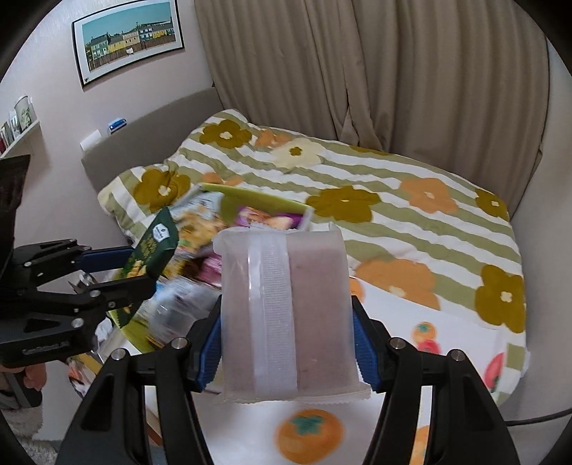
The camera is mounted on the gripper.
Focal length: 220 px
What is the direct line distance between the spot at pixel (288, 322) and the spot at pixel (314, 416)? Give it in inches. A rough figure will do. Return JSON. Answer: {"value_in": 9}
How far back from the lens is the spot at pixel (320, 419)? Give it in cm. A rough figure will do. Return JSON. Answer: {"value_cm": 21}
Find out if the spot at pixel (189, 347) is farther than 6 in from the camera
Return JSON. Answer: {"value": false}
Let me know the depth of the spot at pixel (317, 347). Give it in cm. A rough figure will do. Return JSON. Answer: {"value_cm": 9}
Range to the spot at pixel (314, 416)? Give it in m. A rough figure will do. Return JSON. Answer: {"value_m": 0.22}
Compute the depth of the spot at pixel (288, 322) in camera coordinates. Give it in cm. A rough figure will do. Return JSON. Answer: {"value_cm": 9}
